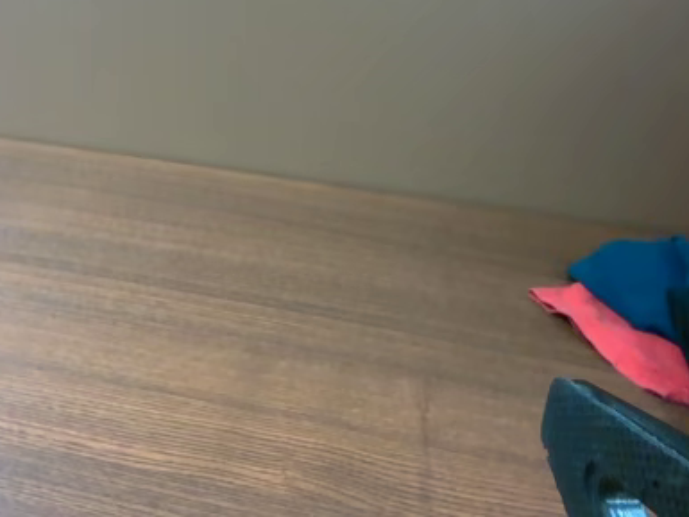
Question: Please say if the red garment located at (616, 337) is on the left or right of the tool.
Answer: right

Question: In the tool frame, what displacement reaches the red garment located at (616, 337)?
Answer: right by 245 mm, down by 198 mm, forward by 270 mm

